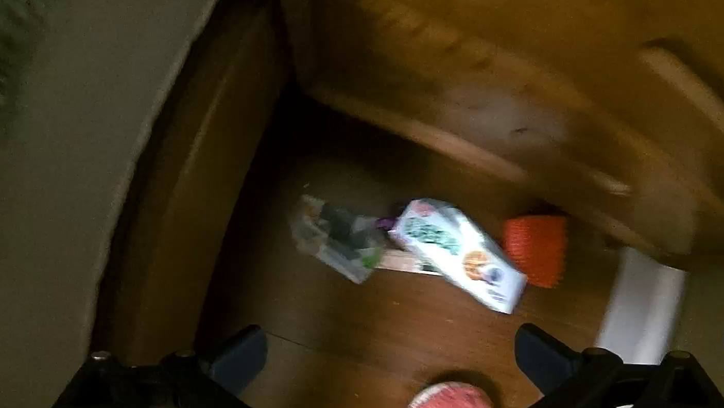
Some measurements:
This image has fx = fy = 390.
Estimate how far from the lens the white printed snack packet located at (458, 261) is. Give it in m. 0.435 m
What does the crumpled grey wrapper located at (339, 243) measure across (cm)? 6.9 cm
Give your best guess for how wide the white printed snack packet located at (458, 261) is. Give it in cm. 7.0 cm
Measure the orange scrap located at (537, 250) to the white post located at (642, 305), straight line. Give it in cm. 19.1 cm
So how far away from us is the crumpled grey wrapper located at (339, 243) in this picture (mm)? 439 mm
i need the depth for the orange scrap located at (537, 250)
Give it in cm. 48.1 cm
